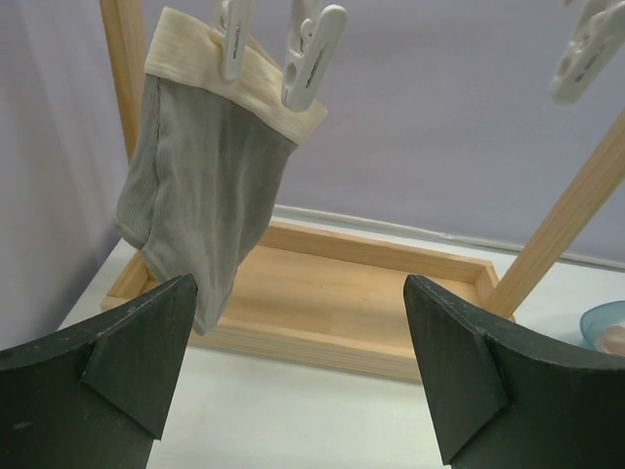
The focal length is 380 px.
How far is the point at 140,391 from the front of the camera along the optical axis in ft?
0.337

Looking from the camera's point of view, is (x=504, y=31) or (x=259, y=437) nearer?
(x=259, y=437)

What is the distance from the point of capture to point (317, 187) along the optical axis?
76.7 centimetres

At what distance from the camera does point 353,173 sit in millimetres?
744

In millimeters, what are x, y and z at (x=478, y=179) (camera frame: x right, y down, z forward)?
(317, -118, 741)

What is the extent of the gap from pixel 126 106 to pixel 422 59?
0.451 meters

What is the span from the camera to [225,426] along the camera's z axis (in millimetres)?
425

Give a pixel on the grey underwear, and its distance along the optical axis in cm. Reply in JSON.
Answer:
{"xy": [195, 186], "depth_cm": 24.9}

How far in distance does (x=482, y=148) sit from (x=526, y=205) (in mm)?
175

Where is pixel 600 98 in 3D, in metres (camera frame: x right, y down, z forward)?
(0.476, -0.237, 0.632)

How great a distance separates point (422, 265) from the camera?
0.672m

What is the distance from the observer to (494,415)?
78 mm

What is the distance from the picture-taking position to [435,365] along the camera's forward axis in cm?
11.6

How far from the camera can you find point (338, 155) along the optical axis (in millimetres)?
722

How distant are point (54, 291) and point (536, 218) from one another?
865 millimetres

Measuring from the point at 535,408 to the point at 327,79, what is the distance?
0.643m

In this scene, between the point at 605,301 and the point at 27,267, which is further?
the point at 605,301
